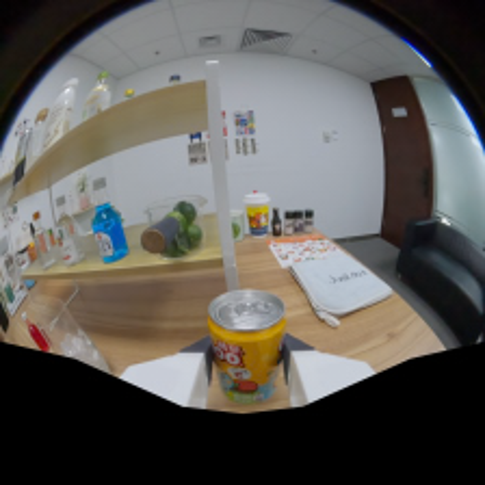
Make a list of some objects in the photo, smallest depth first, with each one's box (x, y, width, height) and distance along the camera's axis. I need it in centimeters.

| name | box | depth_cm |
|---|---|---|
| green lime | [167, 210, 21, 24] | 16.7 |
| clear glass bottle | [91, 178, 39, 84] | 16.8 |
| green lime | [173, 201, 24, 24] | 17.3 |
| wooden shelf | [22, 214, 201, 65] | 17.9 |
| clear plastic container | [145, 195, 63, 65] | 18.1 |
| green lime | [188, 225, 16, 24] | 18.4 |
| yellow and white cup | [245, 191, 26, 47] | 59.6 |
| spice jar | [284, 210, 10, 26] | 64.5 |
| spice jar | [303, 210, 11, 24] | 64.6 |

